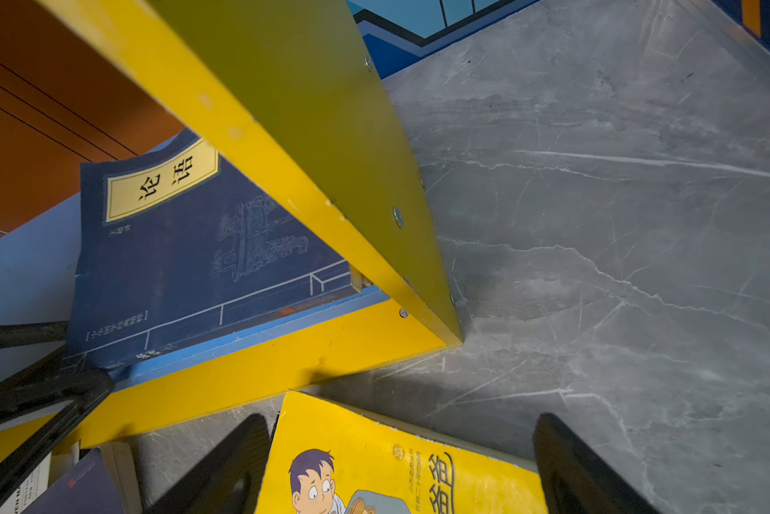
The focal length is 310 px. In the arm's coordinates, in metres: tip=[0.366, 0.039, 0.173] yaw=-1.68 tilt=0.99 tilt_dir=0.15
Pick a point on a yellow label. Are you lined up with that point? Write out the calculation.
Yellow label: at (139, 190)
Going straight down, the gripper lands at: (476, 423)
Offset right in the picture ≈ -0.175 m
Offset up in the picture ≈ 0.129 m
Picture right, in the arm's axes = (cos(yaw), sin(yaw)) = (cos(-1.68), sin(-1.68)) = (-0.109, -0.994)
Picture up, in the arm's axes = (-sin(yaw), cos(yaw)) = (0.994, -0.109)
Move = offset right × picture right + offset up × picture up = -0.175 × (-0.109, -0.994) + 0.129 × (0.994, -0.109) = (0.147, 0.160) m
Target = tip + move = (0.366, 0.039) + (0.147, 0.160) = (0.513, 0.199) m
Distance to move = √(0.147² + 0.160²) = 0.217 m
Lined up (within 0.02 m)? 0.217 ≥ 0.02, so no
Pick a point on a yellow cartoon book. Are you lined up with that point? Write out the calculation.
Yellow cartoon book: at (362, 473)
Going straight down, the gripper lands at: (476, 423)
Offset right in the picture ≈ -0.077 m
Offset up in the picture ≈ -0.029 m
Picture right, in the arm's axes = (cos(yaw), sin(yaw)) = (cos(-1.68), sin(-1.68)) = (-0.109, -0.994)
Picture up, in the arm's axes = (-sin(yaw), cos(yaw)) = (0.994, -0.109)
Move = offset right × picture right + offset up × picture up = -0.077 × (-0.109, -0.994) + (-0.029) × (0.994, -0.109) = (-0.020, 0.080) m
Target = tip + move = (0.366, 0.039) + (-0.020, 0.080) = (0.346, 0.119) m
Distance to move = √((-0.020)² + 0.080²) = 0.082 m
Lined up (within 0.02 m)? 0.082 ≥ 0.02, so no
